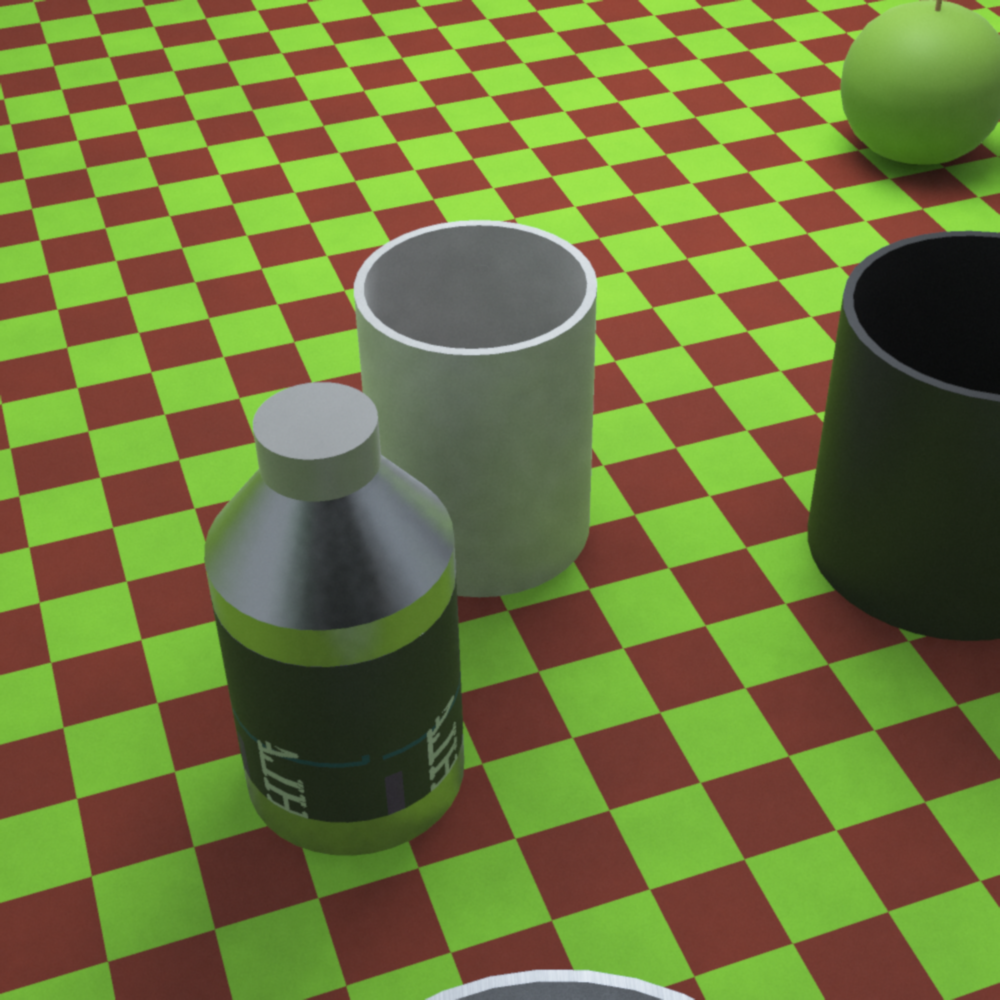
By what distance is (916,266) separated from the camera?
50.4 centimetres

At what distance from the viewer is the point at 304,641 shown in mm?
381

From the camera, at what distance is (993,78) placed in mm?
681

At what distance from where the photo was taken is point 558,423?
0.478 metres

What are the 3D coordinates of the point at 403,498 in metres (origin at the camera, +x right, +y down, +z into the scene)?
(-0.024, 0.000, 0.390)

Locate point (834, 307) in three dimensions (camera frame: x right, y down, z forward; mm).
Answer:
(136, -78, 637)

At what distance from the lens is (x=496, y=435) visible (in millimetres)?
470

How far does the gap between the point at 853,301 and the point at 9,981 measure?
0.312 m

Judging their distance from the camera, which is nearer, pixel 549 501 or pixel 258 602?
pixel 258 602

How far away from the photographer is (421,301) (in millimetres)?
516

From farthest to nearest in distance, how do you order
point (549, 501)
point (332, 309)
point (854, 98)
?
point (854, 98), point (332, 309), point (549, 501)

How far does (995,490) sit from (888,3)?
0.489 meters

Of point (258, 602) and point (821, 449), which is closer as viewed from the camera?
point (258, 602)

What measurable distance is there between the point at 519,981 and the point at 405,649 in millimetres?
85

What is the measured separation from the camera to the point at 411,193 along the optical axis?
711mm

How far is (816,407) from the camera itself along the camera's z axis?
587 mm

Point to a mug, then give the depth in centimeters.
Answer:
[487,402], 46.1 centimeters

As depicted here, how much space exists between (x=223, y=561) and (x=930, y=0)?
1.545 feet
